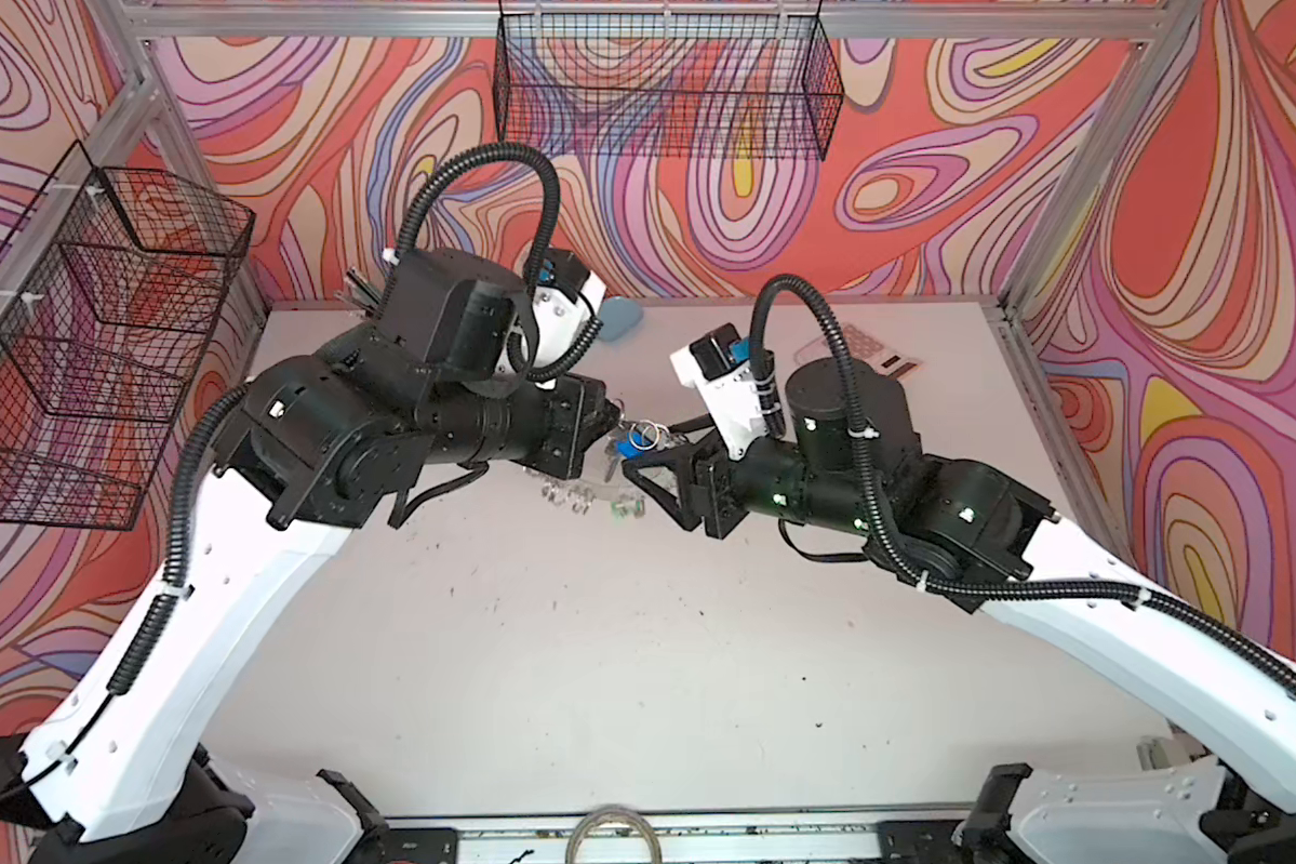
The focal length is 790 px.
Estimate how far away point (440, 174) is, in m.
0.41
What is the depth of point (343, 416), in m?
0.38
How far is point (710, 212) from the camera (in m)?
1.18
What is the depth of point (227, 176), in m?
1.09
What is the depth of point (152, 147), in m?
1.01
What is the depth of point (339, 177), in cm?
111.5
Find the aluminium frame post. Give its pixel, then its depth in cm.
(136, 5), 89.5 cm
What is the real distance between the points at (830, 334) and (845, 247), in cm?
82.6
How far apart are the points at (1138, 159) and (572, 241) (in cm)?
76.0
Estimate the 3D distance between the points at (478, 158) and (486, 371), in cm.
12.0
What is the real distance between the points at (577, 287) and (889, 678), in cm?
61.1
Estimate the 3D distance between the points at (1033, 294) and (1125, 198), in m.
0.23
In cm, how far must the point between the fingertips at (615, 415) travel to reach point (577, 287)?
11.8
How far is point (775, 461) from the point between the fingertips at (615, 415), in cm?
12.7
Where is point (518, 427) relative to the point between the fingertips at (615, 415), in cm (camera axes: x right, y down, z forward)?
-6.2, 0.3, -11.5
